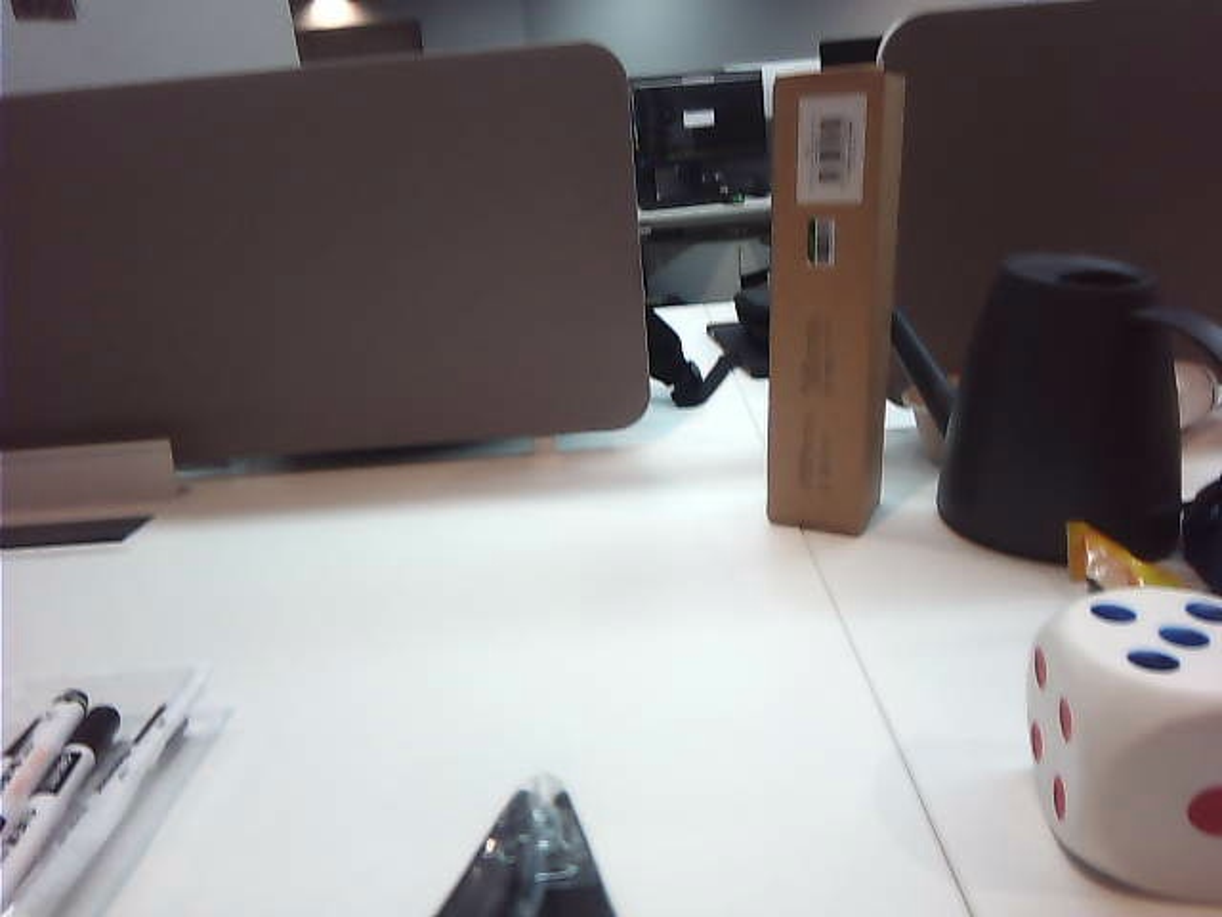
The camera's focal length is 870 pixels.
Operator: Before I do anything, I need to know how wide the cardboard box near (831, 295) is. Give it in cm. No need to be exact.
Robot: 8 centimeters or so.
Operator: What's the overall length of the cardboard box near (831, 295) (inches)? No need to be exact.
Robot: close to 11 inches
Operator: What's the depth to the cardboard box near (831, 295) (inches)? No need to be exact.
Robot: It's about 22 inches away.
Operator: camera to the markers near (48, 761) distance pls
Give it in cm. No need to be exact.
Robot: Around 39 centimeters.
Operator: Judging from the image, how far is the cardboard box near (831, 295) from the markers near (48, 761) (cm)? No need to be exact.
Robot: I get 48 centimeters.
